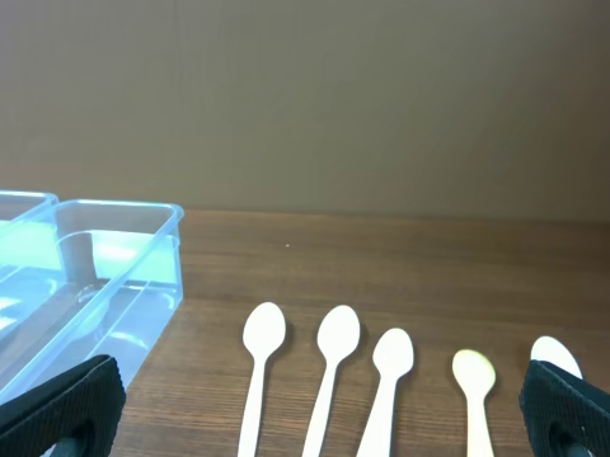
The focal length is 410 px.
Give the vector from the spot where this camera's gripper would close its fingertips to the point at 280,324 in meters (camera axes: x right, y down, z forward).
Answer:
(-0.026, 0.054, 0.286)

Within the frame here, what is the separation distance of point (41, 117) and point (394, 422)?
620 millimetres

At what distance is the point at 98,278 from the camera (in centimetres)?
45.5

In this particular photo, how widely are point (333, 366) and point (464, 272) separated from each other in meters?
0.23

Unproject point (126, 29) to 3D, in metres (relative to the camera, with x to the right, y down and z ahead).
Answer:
(-0.231, -0.259, 0.541)

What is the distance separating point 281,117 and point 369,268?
9.71 inches

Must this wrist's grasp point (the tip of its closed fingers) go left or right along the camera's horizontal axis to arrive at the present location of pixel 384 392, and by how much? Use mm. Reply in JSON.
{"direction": "right", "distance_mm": 58}

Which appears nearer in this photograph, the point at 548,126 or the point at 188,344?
the point at 188,344

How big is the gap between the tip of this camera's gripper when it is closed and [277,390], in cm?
25.2

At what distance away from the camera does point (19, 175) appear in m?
0.65

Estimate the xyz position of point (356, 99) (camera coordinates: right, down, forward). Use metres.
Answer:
(0.071, -0.176, 0.559)

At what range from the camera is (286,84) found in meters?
0.56

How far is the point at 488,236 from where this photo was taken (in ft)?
1.87

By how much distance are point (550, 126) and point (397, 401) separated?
45.5 cm

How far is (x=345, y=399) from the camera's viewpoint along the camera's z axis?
31.8 centimetres

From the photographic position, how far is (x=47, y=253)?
41.2 centimetres

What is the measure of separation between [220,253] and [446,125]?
1.158ft

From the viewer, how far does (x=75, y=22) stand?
1.775ft

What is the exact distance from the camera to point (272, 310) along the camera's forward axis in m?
0.40

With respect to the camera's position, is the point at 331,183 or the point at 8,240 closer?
the point at 8,240

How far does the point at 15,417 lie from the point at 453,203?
0.62 metres

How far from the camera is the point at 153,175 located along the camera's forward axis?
0.64 m

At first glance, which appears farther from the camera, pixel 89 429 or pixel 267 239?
pixel 267 239

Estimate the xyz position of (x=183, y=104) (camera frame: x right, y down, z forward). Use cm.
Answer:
(-16.8, -17.3, 58.0)

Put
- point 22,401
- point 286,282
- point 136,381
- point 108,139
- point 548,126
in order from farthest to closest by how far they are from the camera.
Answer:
point 108,139
point 548,126
point 286,282
point 136,381
point 22,401

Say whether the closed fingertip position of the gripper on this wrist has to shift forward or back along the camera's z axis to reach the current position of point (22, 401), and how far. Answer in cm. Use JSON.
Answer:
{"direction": "back", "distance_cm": 2.5}

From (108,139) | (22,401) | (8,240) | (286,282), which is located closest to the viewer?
(22,401)
